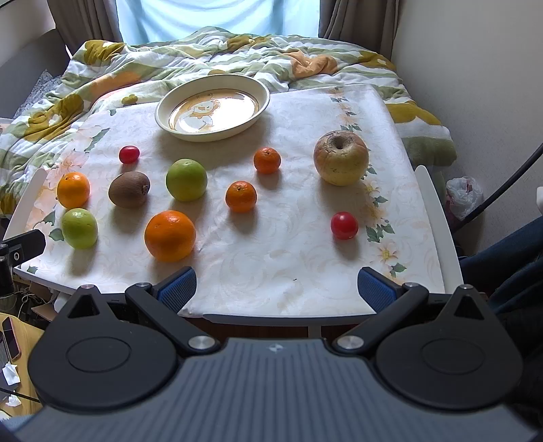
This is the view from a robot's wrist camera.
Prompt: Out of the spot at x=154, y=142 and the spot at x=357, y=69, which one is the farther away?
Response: spot at x=357, y=69

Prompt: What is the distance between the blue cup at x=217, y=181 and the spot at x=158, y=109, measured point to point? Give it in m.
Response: Not in the image

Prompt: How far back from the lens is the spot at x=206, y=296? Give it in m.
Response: 0.239

